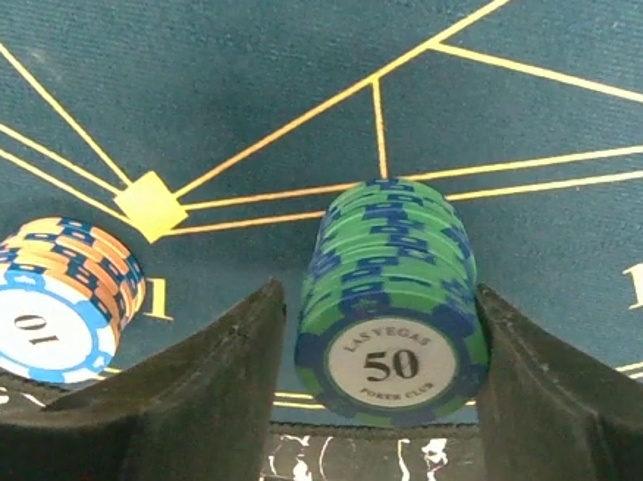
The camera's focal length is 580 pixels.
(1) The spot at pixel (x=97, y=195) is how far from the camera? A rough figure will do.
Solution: 16 cm.
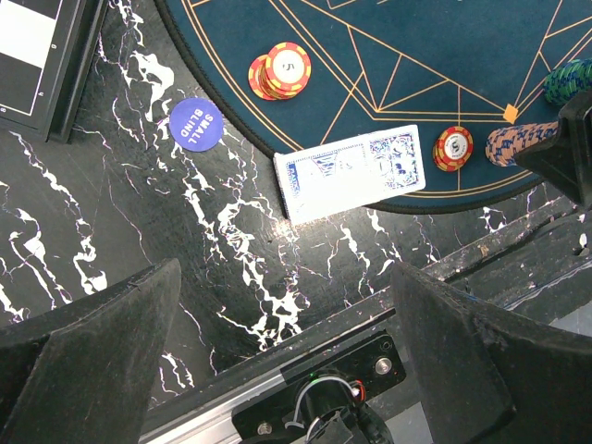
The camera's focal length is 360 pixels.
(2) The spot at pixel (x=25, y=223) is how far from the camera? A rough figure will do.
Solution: 32 cm.
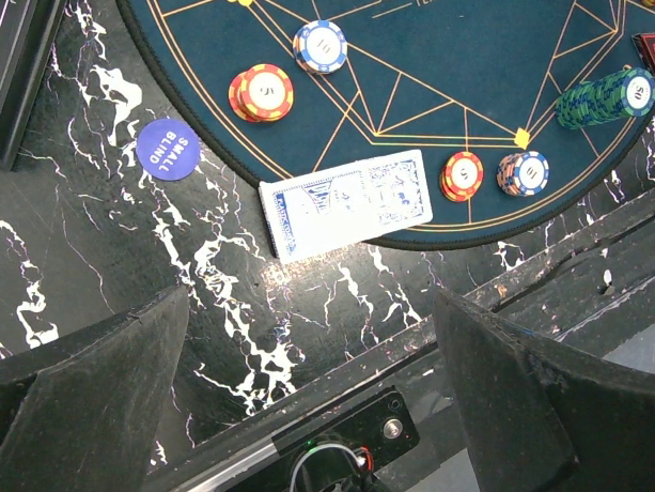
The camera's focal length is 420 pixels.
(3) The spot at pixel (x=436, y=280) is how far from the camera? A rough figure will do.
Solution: 41 cm.
